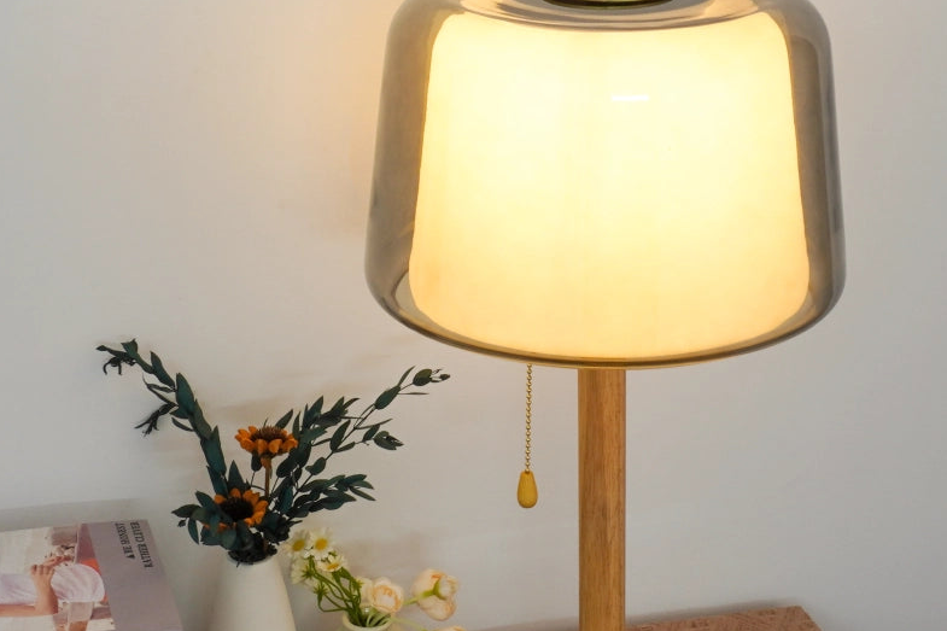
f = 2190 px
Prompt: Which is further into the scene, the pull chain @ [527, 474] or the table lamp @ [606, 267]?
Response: the pull chain

